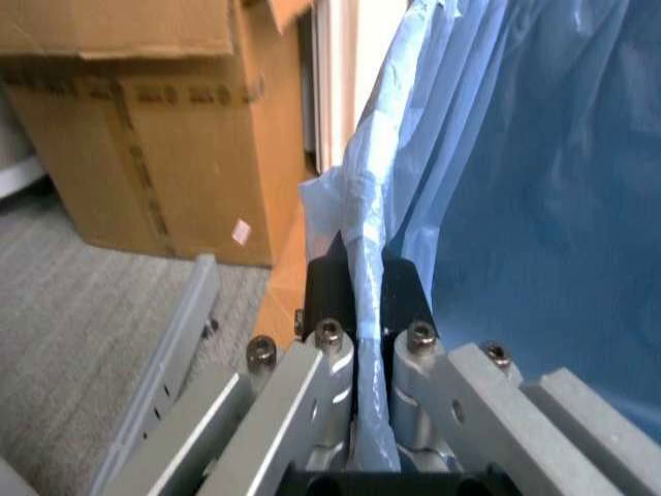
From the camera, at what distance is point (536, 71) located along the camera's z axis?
0.176m

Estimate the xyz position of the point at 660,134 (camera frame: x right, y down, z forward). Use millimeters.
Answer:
(161, -41, 161)

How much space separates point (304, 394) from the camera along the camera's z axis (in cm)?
7.5

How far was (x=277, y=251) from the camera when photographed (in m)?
0.791

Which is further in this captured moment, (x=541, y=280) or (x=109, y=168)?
(x=109, y=168)

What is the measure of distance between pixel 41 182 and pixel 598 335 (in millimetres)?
1349

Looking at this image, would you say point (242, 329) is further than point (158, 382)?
Yes

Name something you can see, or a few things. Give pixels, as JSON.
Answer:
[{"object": "blue bag", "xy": [367, 269]}]

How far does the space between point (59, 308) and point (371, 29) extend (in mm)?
846

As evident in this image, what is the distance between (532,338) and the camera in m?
0.221

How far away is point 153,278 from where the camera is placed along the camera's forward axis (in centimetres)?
77.7

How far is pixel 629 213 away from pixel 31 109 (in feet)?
3.087

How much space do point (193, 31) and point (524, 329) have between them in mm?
545

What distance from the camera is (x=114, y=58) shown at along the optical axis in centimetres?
58.6

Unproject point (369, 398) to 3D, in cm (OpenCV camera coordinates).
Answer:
(1.2, 3.1, 9.3)

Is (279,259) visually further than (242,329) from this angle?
Yes

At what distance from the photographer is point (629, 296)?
191 millimetres

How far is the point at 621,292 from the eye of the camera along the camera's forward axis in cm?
19.4
